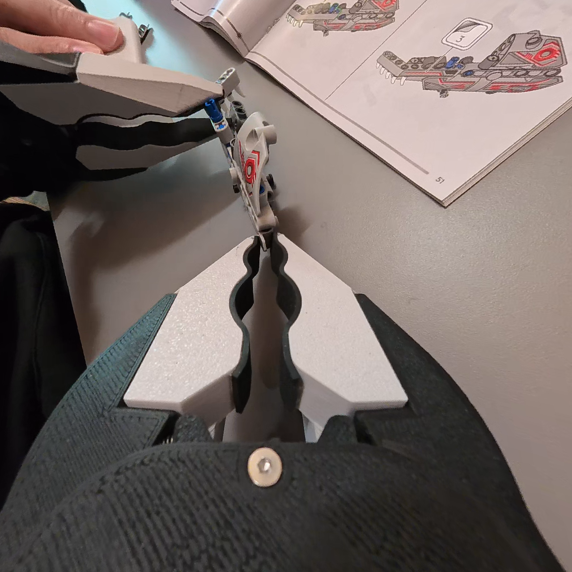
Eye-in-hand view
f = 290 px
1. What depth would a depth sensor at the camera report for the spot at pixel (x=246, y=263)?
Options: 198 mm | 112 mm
112 mm
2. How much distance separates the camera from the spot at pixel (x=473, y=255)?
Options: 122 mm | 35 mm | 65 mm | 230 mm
122 mm
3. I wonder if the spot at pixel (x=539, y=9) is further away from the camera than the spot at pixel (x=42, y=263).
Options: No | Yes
No
